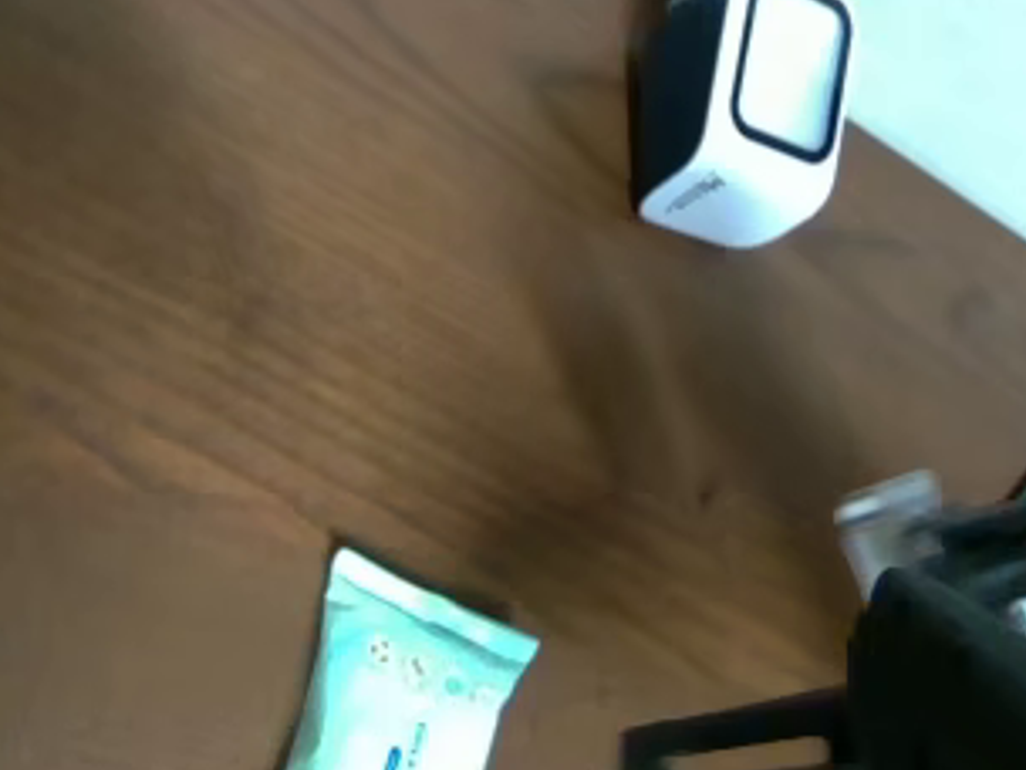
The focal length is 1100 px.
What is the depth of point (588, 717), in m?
0.440
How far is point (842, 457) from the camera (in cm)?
57.4
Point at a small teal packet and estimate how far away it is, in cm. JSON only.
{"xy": [420, 670], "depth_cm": 40.6}
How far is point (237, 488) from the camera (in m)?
0.392
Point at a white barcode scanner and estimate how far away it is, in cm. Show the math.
Position in the image: (744, 79)
Edges: (635, 84), (843, 114)
Size in the image = √((843 - 635)² + (114 - 84)²) = 210 px
Real size ≈ 10.2 cm
Depth = focal length · real size / size in the image = 1100 · 10.2 / 210 = 53.4 cm
